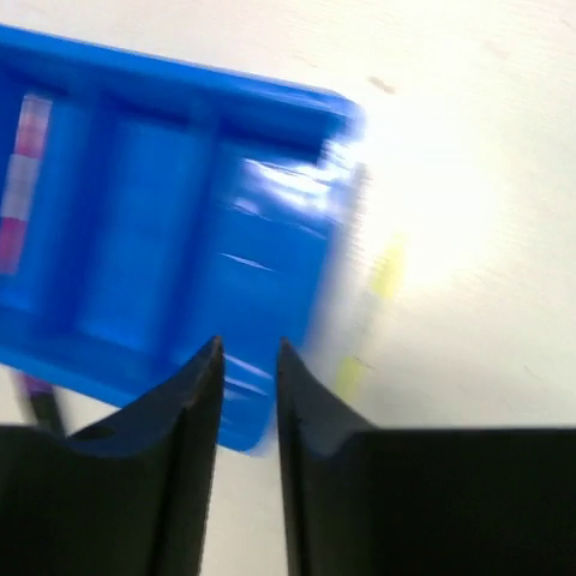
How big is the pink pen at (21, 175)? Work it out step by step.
Real size ≈ 14.1 cm
Edges: (1, 272), (39, 98)
Size in the image = sqrt((39 - 1)^2 + (272 - 98)^2) = 178 px
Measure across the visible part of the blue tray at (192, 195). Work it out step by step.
Real size ≈ 19.8 cm
Edges: (60, 384), (128, 53)
Size in the image = sqrt((128 - 60)^2 + (384 - 53)^2) = 338 px
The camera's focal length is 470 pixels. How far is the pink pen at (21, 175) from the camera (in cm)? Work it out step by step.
Depth = focal length * real size / size in the image = 470 * 14.1 / 178 = 37.2 cm
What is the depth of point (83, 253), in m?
0.357
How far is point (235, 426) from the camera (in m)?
0.271
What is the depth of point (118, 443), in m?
0.068
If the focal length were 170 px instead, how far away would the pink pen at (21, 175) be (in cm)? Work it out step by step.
Depth = focal length * real size / size in the image = 170 * 14.1 / 178 = 13.5 cm
